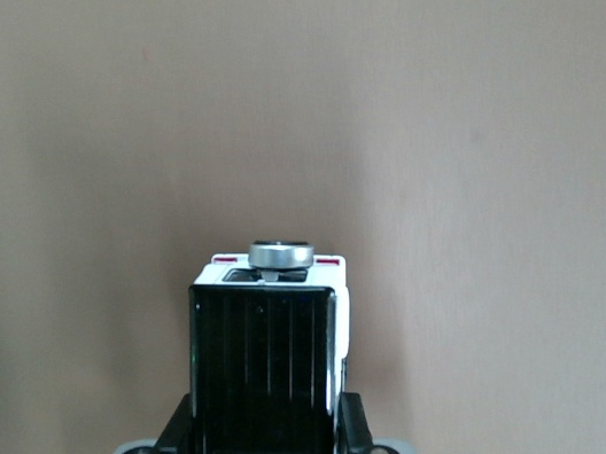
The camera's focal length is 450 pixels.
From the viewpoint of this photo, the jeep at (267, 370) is 12.1 cm away.
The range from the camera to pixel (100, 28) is 17.4 cm.
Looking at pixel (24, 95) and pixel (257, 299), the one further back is pixel (24, 95).
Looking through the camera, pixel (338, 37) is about 16.9 cm away.
